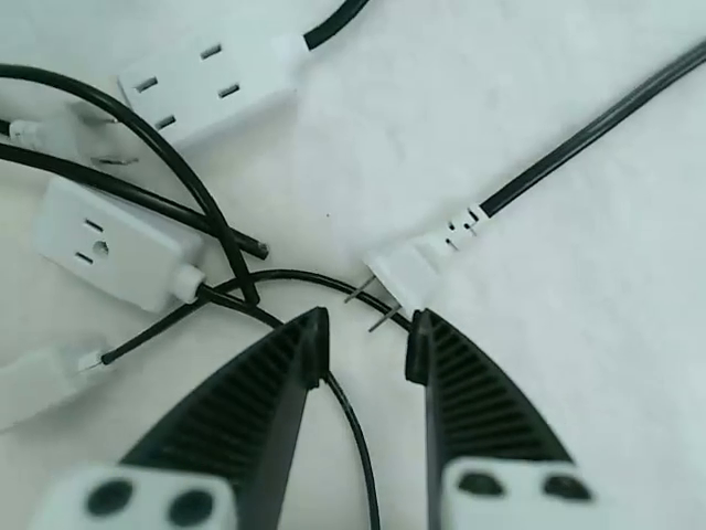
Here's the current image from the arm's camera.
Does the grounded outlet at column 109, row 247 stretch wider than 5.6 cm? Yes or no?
no
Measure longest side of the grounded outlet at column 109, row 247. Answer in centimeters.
4.8 cm
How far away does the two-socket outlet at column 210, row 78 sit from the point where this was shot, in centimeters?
16.4 cm
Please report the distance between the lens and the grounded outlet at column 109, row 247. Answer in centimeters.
16.5 cm
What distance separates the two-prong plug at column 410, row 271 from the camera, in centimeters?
17.0 cm
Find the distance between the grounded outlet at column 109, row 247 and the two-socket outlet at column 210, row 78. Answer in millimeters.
65 mm
